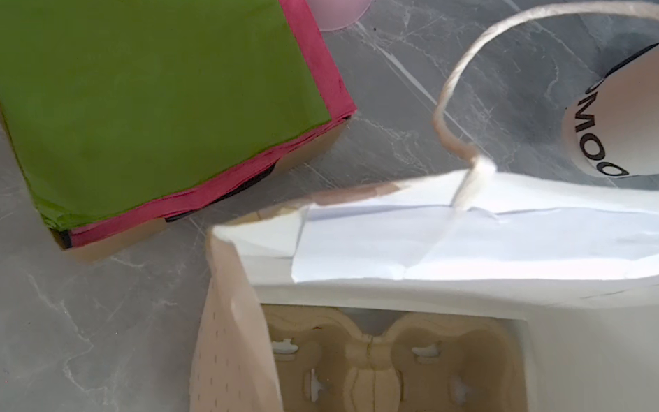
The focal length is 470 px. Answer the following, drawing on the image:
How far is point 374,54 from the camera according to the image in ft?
1.351

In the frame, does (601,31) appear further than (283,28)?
Yes

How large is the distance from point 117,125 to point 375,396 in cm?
23.9

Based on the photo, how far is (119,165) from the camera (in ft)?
0.976

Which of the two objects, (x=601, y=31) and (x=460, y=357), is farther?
(x=601, y=31)

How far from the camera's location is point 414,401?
32.2cm

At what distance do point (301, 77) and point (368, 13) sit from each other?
0.425 ft

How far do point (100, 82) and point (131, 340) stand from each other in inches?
6.56

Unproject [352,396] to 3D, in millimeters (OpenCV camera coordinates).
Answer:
(13, 117, 307)

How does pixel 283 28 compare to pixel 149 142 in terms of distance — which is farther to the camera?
pixel 283 28

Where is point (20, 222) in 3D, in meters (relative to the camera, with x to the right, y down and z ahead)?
(-0.221, 0.011, 0.317)

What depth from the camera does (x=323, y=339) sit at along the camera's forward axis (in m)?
0.314

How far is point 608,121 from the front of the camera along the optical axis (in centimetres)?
32.1

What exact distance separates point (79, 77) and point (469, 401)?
0.334 meters

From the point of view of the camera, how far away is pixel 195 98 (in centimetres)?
31.7

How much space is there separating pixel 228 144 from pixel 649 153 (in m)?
0.264

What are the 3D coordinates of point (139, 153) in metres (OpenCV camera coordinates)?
(-0.127, -0.032, 0.303)

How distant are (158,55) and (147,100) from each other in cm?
3.1

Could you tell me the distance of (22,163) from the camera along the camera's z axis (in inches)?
10.74

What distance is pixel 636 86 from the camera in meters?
0.300

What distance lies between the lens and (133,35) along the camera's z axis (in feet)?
1.038
